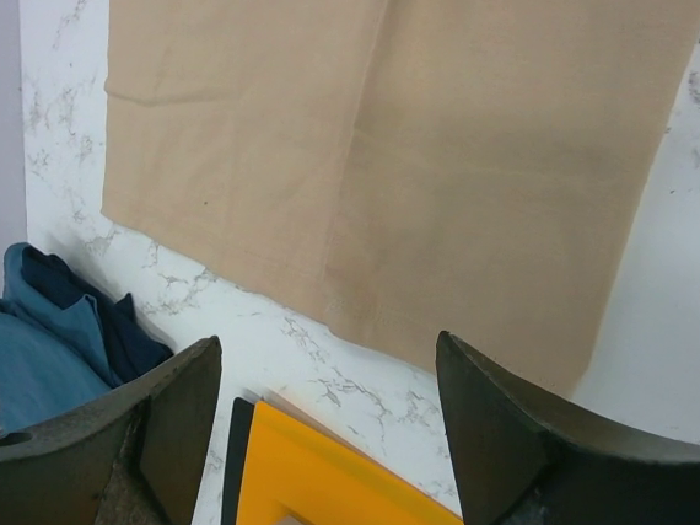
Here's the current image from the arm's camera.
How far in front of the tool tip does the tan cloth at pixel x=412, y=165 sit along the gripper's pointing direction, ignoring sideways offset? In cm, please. 10.2 centimeters or so.
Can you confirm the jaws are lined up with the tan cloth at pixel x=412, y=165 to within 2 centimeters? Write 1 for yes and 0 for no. 0
